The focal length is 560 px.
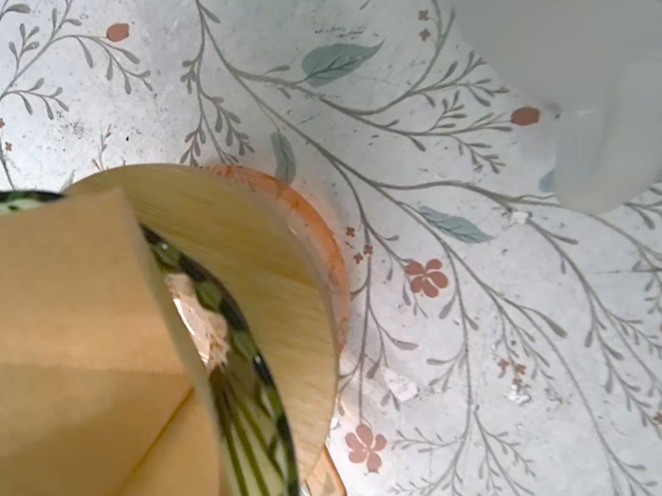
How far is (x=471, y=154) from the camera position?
8.96 inches

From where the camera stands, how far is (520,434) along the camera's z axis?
24.3 cm

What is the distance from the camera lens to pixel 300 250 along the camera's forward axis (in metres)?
0.143

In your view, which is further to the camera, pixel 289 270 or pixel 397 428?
pixel 397 428

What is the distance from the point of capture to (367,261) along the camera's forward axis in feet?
0.781

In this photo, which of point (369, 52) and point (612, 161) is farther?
point (369, 52)

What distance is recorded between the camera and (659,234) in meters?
0.227

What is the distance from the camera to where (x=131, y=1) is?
229mm

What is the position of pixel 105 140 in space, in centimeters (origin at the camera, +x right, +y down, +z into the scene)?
(-10.4, -4.7, 24.0)

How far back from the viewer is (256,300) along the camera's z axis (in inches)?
5.54

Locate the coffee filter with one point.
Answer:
[2, 428]

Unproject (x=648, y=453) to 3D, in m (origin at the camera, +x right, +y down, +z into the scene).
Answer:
(0.114, 0.071, 0.239)

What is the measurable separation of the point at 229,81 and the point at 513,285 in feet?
0.448

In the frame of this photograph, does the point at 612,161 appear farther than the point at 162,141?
No

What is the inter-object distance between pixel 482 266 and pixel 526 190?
0.103 ft

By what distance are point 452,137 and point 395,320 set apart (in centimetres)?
7.2

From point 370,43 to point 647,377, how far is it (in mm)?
155

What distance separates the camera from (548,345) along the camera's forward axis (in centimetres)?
23.7
